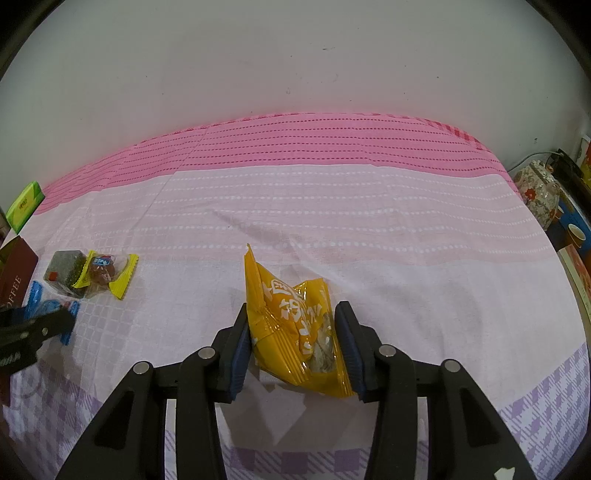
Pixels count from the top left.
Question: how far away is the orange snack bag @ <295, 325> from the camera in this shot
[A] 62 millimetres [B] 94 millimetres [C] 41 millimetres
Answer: B

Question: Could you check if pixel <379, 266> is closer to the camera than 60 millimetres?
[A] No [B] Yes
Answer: A

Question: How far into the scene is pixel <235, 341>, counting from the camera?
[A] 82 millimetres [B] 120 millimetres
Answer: A

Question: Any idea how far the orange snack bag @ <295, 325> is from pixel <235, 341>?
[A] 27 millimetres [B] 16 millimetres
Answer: A

